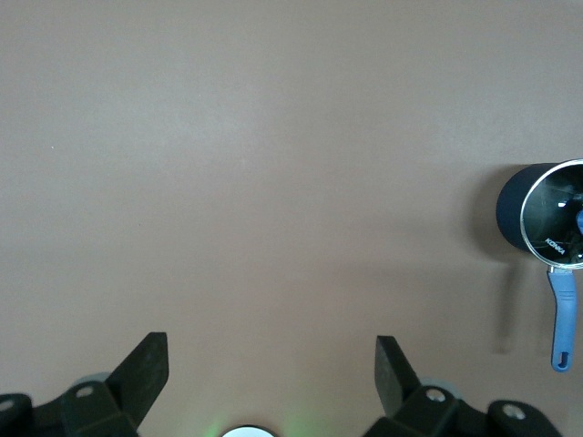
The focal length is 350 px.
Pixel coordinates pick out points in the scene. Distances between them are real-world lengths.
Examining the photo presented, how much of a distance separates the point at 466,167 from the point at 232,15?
0.479 m

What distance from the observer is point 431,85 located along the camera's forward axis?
59.8 cm

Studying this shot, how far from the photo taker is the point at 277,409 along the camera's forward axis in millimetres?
688

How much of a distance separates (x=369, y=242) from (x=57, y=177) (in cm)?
57.7

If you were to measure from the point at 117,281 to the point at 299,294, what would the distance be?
34.1 centimetres

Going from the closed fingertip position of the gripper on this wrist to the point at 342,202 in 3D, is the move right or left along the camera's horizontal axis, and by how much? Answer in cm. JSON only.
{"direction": "right", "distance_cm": 9.7}

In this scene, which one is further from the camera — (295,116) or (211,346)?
(211,346)

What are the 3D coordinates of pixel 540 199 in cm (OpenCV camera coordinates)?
(41.3, -3.8, 58.7)

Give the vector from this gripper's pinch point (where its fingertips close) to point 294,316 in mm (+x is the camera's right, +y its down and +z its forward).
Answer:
(11, 113, 496)

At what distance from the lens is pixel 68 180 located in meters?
0.635

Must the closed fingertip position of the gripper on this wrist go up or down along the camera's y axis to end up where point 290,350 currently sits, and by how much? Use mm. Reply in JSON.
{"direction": "down", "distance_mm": 182}

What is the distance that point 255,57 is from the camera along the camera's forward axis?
23.58 inches

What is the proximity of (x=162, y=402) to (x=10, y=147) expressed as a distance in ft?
1.820

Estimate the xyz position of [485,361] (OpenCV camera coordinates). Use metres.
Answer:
(0.363, 0.264, 0.662)

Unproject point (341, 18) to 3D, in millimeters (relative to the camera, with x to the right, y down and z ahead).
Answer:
(78, -342, 587)

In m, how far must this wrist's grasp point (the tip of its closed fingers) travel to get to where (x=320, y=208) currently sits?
0.479

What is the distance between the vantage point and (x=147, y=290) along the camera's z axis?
2.169 feet

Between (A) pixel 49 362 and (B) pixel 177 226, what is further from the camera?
(A) pixel 49 362

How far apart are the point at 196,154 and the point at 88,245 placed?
10.48 inches

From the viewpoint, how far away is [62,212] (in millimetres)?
644

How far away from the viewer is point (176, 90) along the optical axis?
1.999 ft

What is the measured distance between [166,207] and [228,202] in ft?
0.373

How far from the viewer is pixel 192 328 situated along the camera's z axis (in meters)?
0.669

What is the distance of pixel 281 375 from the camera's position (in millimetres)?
678

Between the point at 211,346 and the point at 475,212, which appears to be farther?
the point at 211,346
